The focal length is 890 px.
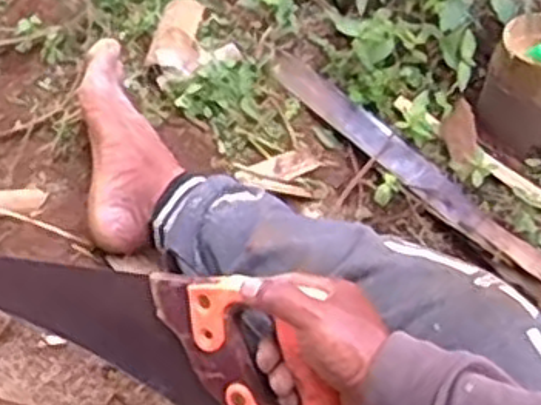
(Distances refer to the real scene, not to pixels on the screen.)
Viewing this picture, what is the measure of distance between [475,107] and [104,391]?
506 mm

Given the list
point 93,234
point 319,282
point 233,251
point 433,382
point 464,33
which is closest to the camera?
point 433,382

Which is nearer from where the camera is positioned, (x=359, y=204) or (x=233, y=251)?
(x=233, y=251)

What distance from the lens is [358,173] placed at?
982 mm

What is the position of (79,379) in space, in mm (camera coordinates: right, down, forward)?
(-181, 168, 841)

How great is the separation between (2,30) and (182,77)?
23.1 cm

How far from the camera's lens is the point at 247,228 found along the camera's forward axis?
2.635 feet

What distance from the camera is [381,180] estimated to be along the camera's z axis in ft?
3.171

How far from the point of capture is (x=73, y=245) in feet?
3.039

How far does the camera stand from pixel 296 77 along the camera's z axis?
40.57 inches

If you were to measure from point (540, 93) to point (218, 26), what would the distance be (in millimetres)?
385

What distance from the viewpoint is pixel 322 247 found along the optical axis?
2.423 ft

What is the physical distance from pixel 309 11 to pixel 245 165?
0.720 ft

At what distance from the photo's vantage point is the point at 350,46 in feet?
3.362

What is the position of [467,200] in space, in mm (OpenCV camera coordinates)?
(204, -1, 933)

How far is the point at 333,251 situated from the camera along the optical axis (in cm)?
72.9

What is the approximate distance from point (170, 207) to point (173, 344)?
7.66 inches

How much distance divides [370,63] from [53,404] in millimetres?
489

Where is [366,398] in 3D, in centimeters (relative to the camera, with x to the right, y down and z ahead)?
(6.2, 12.7, 58.3)

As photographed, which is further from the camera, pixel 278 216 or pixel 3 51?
pixel 3 51

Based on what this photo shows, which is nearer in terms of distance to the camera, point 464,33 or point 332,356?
point 332,356

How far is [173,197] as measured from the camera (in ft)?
2.842

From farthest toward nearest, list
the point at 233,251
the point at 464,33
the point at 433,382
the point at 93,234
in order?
the point at 464,33 → the point at 93,234 → the point at 233,251 → the point at 433,382
